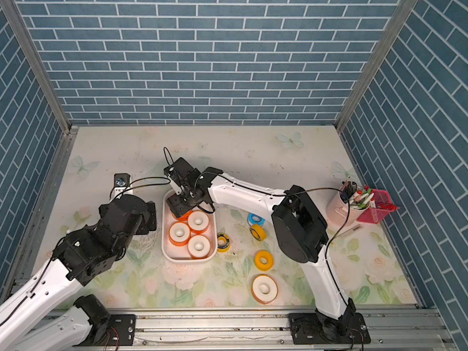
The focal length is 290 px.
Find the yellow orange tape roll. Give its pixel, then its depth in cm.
(263, 260), 87.4 cm
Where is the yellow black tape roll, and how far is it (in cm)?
(223, 240), 90.8 cm
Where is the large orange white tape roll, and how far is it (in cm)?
(179, 233), 91.9 cm
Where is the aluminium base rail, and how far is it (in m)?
(193, 330), 0.768 m
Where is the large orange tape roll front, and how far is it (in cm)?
(265, 290), 82.0 cm
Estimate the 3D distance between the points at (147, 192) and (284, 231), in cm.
59.9
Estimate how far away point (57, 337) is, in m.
0.56
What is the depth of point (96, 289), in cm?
82.1
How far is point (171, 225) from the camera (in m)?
0.92
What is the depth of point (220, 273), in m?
0.85
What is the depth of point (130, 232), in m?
0.55
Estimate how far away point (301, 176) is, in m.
1.08
